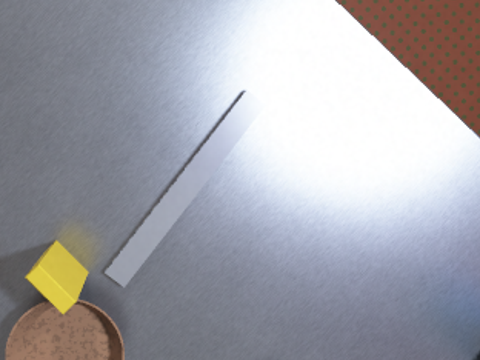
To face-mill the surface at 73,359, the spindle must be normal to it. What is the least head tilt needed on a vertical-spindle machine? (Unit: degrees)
0°
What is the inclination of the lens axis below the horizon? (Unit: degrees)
79°
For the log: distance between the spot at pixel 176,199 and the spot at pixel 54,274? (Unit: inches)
4.3 inches
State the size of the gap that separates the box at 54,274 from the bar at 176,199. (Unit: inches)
0.5 inches
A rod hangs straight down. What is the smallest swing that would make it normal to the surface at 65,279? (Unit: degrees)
89°
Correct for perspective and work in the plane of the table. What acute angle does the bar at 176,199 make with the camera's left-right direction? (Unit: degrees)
52°
